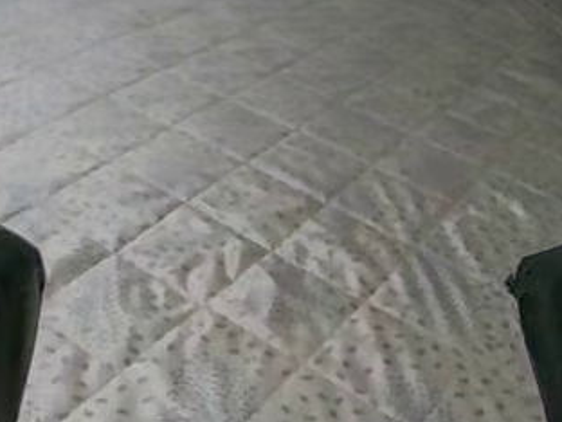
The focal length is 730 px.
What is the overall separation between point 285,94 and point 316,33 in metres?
0.192

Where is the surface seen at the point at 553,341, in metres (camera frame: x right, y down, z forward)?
(0.035, 0.017, 0.098)

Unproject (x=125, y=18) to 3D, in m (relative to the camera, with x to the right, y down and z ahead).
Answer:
(-0.208, -0.254, 0.974)

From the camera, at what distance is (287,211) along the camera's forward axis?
0.710m

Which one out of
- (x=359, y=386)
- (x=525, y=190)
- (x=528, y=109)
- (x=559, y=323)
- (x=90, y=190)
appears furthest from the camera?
(x=528, y=109)

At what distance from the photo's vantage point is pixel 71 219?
0.647 meters

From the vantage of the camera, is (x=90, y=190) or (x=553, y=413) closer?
(x=553, y=413)

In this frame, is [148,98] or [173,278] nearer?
[173,278]

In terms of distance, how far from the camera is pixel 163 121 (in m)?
0.795

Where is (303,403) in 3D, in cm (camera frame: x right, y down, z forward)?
(1.6, 14.0, 53.5)

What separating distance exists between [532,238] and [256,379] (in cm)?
34.9

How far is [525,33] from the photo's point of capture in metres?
1.166

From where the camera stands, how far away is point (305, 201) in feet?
2.388

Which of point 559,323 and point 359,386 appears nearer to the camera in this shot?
point 559,323

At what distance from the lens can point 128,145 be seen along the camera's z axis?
2.465 ft

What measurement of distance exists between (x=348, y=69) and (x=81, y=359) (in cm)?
57.3

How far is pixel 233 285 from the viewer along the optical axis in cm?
61.7

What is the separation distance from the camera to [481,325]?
63.4 cm

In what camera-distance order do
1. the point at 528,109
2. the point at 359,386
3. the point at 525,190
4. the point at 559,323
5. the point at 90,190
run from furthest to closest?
the point at 528,109 → the point at 525,190 → the point at 90,190 → the point at 359,386 → the point at 559,323

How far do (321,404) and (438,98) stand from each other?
525 mm

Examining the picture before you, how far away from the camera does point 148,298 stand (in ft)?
1.932

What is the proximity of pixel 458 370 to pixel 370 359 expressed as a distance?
7.1 cm

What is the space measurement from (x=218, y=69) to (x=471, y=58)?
0.377 meters
